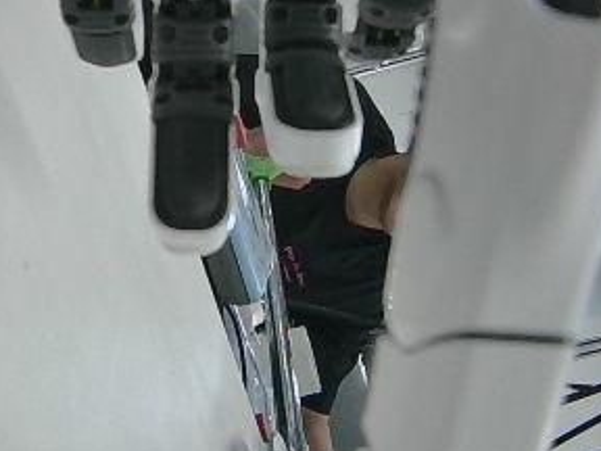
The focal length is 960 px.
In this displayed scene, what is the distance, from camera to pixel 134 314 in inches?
15.36

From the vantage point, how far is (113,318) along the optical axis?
0.35m

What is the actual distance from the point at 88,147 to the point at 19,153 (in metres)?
0.09

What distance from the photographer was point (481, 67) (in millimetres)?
101

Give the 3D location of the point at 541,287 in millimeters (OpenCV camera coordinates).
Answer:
(33, 8, 141)

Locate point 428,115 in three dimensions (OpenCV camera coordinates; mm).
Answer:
(17, -15, 131)

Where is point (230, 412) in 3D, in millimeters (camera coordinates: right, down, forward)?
(-41, 108, 569)

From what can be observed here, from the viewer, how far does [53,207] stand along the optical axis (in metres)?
0.31

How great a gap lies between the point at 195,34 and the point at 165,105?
37 millimetres

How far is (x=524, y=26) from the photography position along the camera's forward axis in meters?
0.10

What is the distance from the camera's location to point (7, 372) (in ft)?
0.79

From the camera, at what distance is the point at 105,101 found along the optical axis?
1.408 ft

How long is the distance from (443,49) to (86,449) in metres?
0.22

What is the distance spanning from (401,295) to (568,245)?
0.03 meters

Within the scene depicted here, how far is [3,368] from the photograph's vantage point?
0.24m

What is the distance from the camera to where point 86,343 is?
1.029 feet
